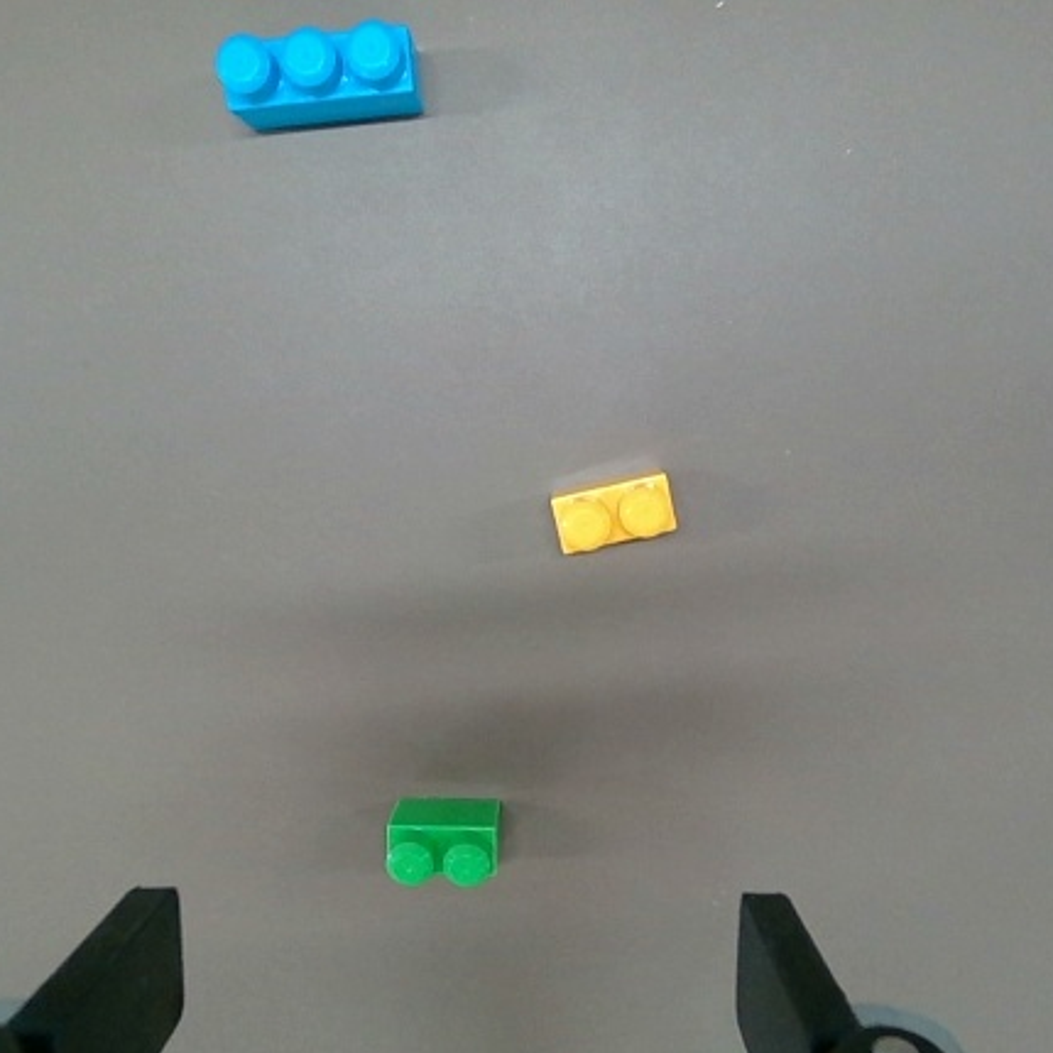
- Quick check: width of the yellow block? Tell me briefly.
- Measured across, the yellow block comes to 3.2 centimetres.
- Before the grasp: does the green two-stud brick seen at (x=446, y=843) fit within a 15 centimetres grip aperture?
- Yes
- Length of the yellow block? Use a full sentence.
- The longest visible dimension of the yellow block is 6.1 centimetres.
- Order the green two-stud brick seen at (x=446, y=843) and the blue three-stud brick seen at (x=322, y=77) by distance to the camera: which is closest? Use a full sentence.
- Between the green two-stud brick seen at (x=446, y=843) and the blue three-stud brick seen at (x=322, y=77), the one closer to the camera is the blue three-stud brick.
